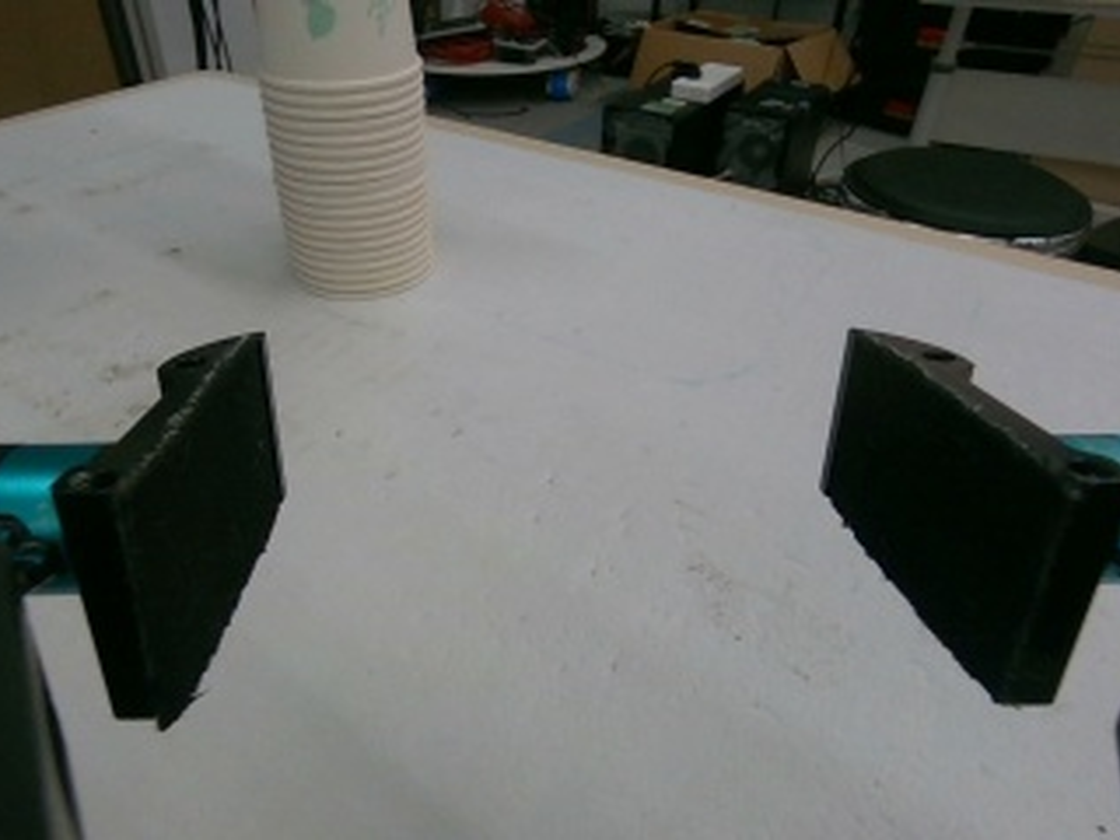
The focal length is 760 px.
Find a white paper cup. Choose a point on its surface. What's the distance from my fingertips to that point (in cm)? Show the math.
Where the fingertips would meet: pixel (552, 463), depth ≈ 11.2 cm
White paper cup: pixel (327, 40), depth ≈ 29.8 cm
Forward = object depth − fingertip depth = 29.8 − 11.2 = 18.6 cm
Right of the fingertips ≈ -7.4 cm
Down from the fingertips ≈ -15.6 cm
Distance = √(forward² + right² + down²) = √(18.6² + (-7.4)² + (-15.6)²) = 25.4 cm
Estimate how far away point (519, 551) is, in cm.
23.9
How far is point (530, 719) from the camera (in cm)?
19.4
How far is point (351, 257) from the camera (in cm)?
35.3
